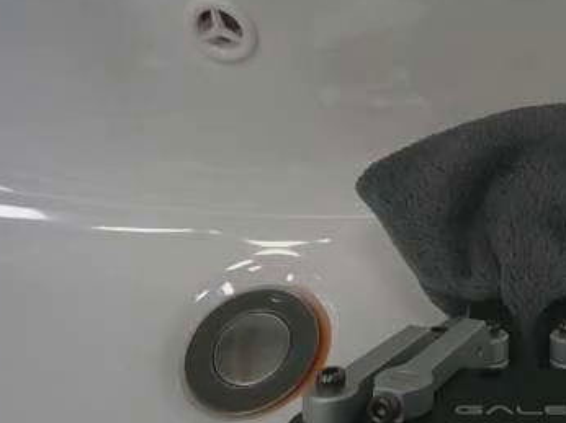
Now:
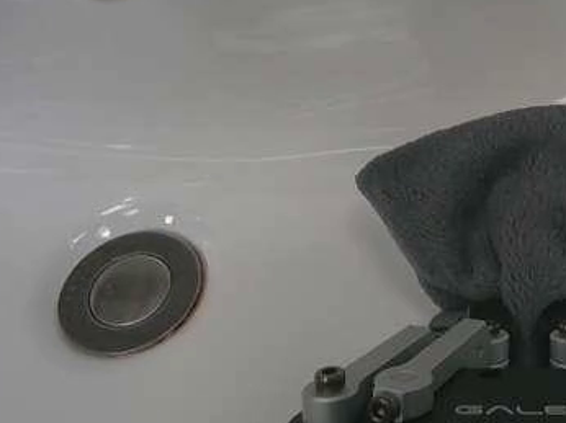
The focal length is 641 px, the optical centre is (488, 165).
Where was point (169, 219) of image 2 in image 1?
[290, 277]
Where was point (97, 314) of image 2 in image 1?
[220, 372]
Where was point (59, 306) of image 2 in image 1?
[185, 363]
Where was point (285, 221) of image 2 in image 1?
[401, 277]
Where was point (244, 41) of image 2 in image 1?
[362, 98]
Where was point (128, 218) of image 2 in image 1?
[251, 274]
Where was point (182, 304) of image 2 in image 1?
[301, 365]
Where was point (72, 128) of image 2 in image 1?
[198, 188]
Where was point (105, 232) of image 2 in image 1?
[228, 289]
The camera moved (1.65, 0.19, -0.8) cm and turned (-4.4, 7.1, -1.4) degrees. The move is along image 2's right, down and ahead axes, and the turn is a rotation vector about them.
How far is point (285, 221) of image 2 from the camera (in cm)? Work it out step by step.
Match in image 1: (401, 277)
Lens distortion: small
With the camera's turn undone = (401, 277) rotated by (4.4, -7.1, 1.4) degrees = (317, 226)
Parallax in x = 317 - 285 = 32 px
Pixels from centre = 317 - 488 = -171 px
Depth = (focal length * move right - pixels from centre * move ahead) / parallax = (641 * 1.65 - (-171) * (-0.8)) / 32 = (1057.65 - 136.8) / 32 = 920.85 / 32 = 28.8 cm
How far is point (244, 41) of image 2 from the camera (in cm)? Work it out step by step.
Match in image 1: (362, 98)
Lens distortion: small
With the camera's turn undone = (362, 98) rotated by (4.4, -7.1, 1.4) degrees = (277, 40)
Parallax in x = 277 - 244 = 33 px
Pixels from centre = 277 - 488 = -211 px
Depth = (focal length * move right - pixels from centre * move ahead) / parallax = (641 * 1.65 - (-211) * (-0.8)) / 33 = (1057.65 - 168.8) / 33 = 888.85 / 33 = 26.9 cm
